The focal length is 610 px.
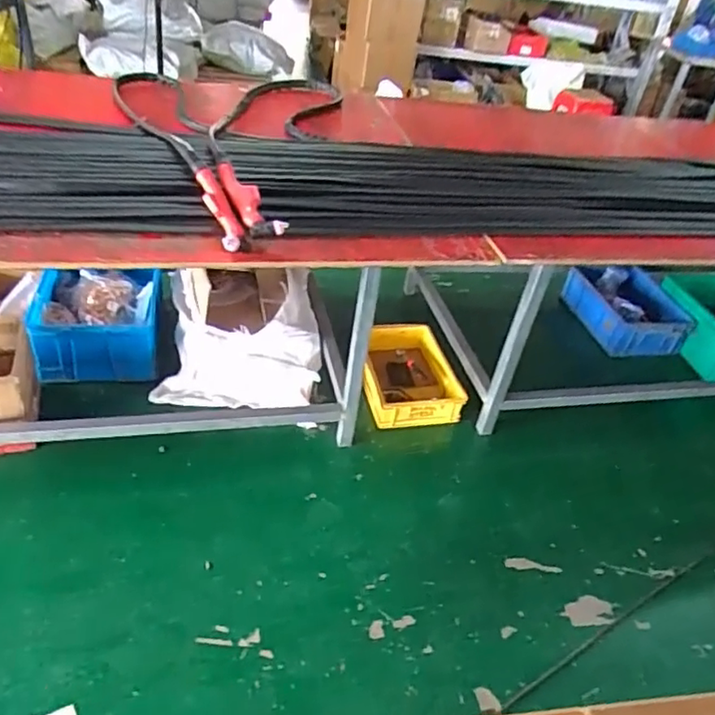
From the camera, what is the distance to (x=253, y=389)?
6.459 feet

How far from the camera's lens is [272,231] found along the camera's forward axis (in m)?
1.28

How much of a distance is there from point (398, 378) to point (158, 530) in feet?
3.28

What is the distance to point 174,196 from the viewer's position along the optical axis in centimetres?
134.4

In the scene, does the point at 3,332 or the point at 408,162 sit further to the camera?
the point at 3,332

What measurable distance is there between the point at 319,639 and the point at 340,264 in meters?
0.87

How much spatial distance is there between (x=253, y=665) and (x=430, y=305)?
1.63 m

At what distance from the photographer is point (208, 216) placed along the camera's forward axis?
132.0 centimetres

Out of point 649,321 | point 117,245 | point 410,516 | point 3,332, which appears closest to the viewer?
point 117,245

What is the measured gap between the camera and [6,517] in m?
1.57

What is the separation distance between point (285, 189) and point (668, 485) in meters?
1.46

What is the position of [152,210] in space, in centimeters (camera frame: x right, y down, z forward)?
(-44.3, -31.8, 131.4)

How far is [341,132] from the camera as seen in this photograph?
184.1cm

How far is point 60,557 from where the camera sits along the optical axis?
1.49 metres

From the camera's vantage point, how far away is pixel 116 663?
51.83 inches

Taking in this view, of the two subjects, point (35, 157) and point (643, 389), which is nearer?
point (35, 157)

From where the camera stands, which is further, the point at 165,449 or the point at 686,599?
the point at 165,449

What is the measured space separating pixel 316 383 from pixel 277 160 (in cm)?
76.7

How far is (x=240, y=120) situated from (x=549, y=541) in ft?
4.92

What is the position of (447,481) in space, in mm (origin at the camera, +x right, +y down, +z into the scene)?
(271, 373, 1834)

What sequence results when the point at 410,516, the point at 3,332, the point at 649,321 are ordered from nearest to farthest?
the point at 410,516
the point at 3,332
the point at 649,321

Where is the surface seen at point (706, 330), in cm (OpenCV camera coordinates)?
(134.5, -10.5, 234.4)

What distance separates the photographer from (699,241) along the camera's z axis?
4.895 ft
